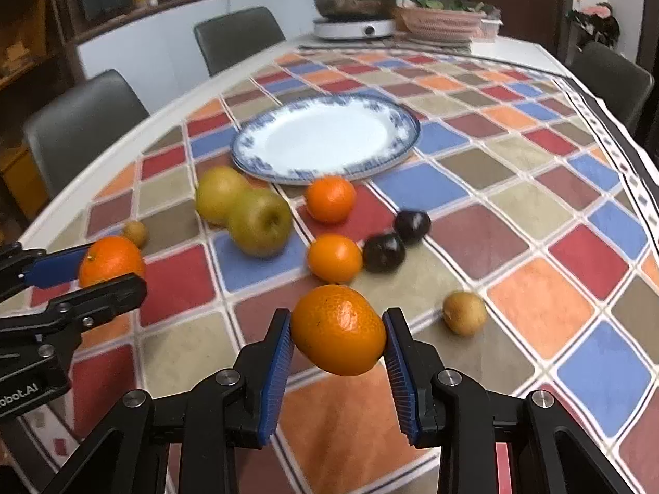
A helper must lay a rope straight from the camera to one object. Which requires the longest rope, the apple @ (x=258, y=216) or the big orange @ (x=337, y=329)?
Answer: the apple
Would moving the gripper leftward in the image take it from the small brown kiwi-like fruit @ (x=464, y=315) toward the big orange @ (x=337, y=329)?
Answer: yes
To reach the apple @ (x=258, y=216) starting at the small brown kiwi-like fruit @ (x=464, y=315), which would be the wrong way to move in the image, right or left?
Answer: right
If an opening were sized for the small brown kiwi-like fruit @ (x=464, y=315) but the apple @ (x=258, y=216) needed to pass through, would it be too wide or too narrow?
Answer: too narrow
